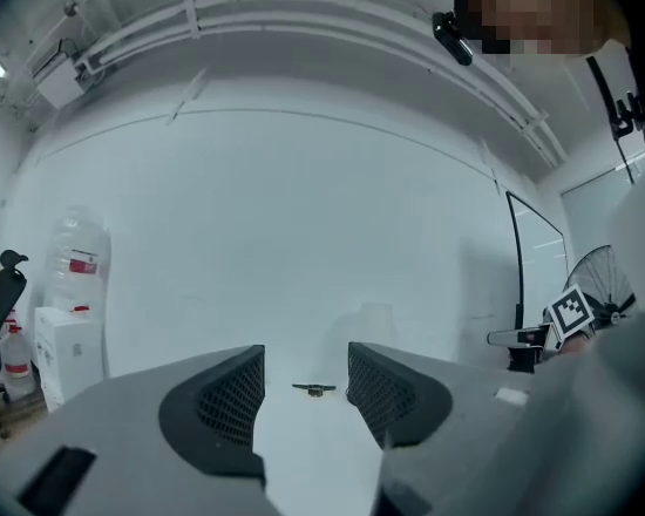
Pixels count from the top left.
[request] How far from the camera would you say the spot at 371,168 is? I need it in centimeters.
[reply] 94.3 centimeters.
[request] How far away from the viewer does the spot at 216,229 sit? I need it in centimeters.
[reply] It's 72.6 centimeters away.
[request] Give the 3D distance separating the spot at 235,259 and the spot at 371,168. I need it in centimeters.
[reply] Roughly 87.7 centimeters.
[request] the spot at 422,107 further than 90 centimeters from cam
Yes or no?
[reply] Yes
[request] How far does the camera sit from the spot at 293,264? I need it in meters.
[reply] Somewhere near 0.757 meters.
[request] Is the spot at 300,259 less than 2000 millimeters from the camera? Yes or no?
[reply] Yes
